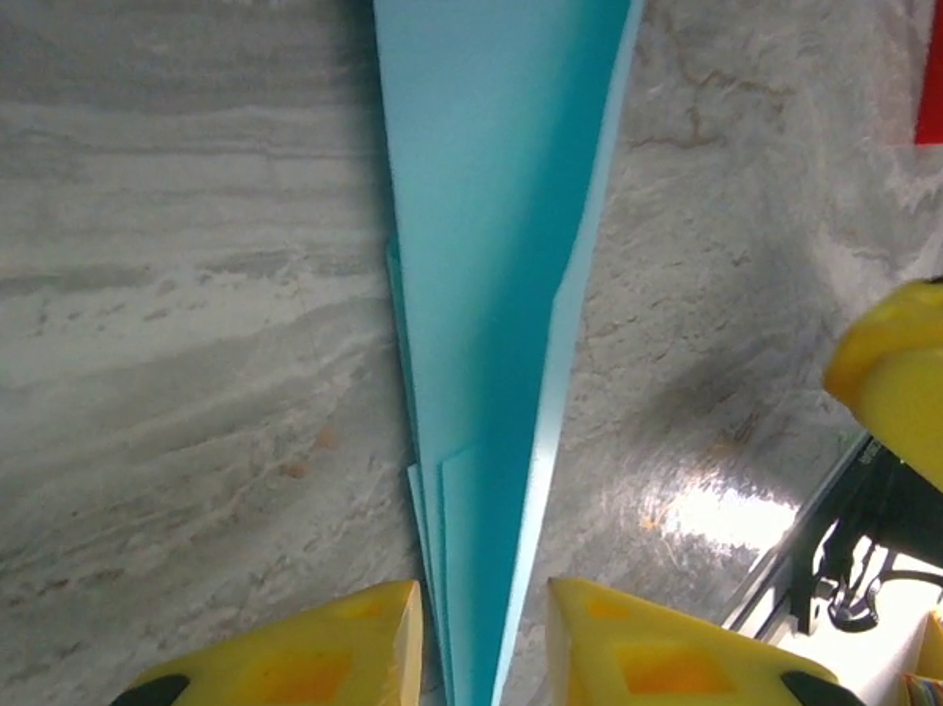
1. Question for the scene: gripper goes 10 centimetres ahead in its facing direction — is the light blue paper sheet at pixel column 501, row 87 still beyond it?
No
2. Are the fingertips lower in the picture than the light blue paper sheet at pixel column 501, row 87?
Yes.
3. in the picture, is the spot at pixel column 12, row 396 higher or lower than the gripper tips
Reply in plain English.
In the picture, the spot at pixel column 12, row 396 appears higher than the gripper tips.
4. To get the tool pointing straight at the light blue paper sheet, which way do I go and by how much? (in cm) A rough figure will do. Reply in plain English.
To center the light blue paper sheet on the tool axis, the gripper moves 0 centimetres right and 7 centimetres up.
